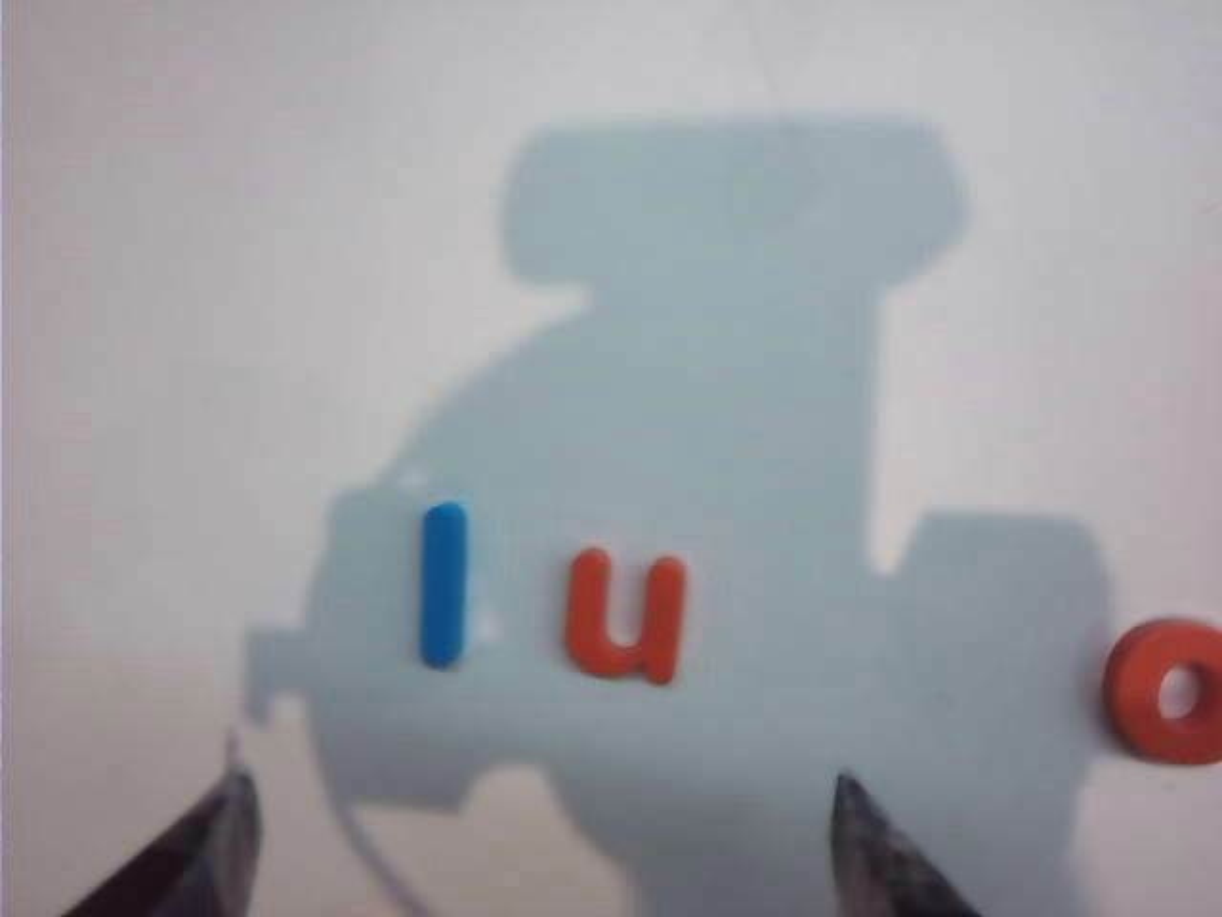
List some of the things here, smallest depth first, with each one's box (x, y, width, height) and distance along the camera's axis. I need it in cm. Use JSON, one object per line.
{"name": "red letter o", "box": [1104, 619, 118, 145], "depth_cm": 15.1}
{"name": "red letter u", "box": [565, 548, 120, 136], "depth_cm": 16.6}

